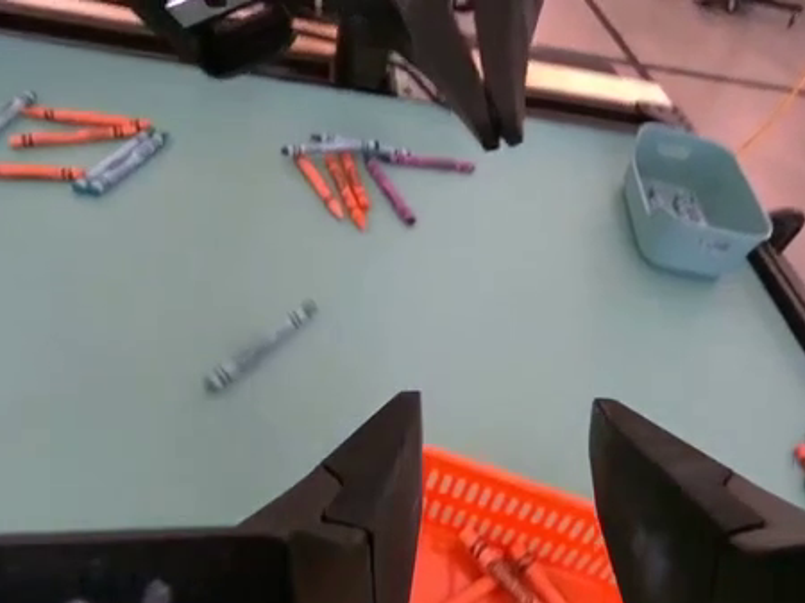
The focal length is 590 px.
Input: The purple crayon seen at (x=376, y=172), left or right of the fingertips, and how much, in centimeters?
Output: For the purple crayon seen at (x=376, y=172): 8.1 centimeters to the left.
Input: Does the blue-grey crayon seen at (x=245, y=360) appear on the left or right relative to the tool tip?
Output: Easy: left.
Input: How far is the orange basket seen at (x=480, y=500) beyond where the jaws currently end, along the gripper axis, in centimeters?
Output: It's 14.5 centimeters.
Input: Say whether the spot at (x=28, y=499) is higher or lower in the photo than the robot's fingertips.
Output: The spot at (x=28, y=499) is lower in the photo.
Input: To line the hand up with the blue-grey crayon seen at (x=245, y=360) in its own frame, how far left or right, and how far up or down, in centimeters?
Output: To center the blue-grey crayon seen at (x=245, y=360) on the tool axis, the gripper moves 13.9 centimeters to the left and 8.9 centimeters down.
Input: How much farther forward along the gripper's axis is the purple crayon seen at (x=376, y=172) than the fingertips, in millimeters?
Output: 418 millimeters in the pointing direction.
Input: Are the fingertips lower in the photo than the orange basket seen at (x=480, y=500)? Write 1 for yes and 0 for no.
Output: 0.
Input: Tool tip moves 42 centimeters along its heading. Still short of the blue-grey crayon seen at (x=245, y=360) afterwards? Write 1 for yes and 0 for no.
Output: 0
